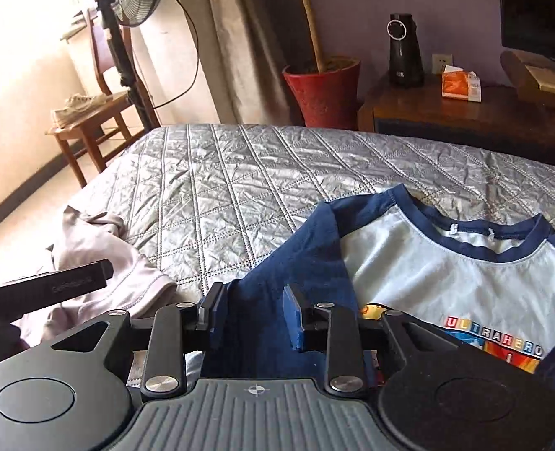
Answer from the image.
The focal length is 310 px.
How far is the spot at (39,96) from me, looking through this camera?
The depth is 145.8 centimetres.
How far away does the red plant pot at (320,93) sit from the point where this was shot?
The depth is 86.6 centimetres.
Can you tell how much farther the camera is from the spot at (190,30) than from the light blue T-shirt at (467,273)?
Depth difference is 64.8 centimetres.
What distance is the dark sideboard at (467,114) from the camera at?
That's 70.1 centimetres.
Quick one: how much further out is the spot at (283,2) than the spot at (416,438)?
The spot at (283,2) is farther by 91.9 centimetres.
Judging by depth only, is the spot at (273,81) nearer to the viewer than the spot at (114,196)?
No
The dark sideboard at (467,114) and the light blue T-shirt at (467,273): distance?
That's roughly 68.0 centimetres.
